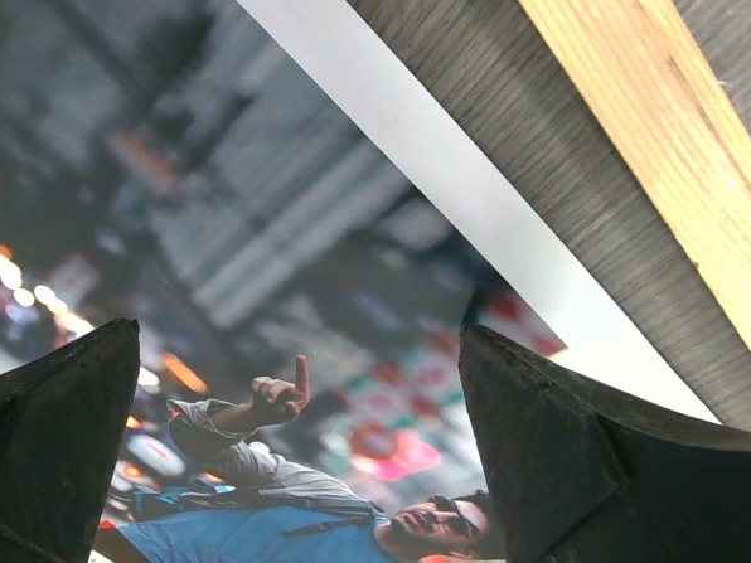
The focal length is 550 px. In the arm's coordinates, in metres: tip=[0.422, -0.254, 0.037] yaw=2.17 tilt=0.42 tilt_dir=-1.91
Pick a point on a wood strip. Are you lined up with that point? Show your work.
Wood strip: pixel (599, 5)
Spot straight below the gripper: (309, 305)
Gap right in the image ≈ 0.057 m
Gap up in the image ≈ 0.082 m
Image right, in the arm's axes = (cos(yaw), sin(yaw)) = (cos(2.17), sin(2.17)) = (-0.564, 0.826)
Image up, in the arm's axes = (-sin(yaw), cos(yaw)) = (-0.826, -0.564)
Move = gap right · image right + gap up · image up = 0.057 · (-0.564, 0.826) + 0.082 · (-0.826, -0.564) = (-0.100, 0.001) m
Target = tip + move = (0.422, -0.254) + (-0.100, 0.001) = (0.322, -0.253) m
Distance to move = √((-0.100)² + 0.001²) = 0.100 m
Lined up (within 0.02 m)? 0.100 ≥ 0.02, so no
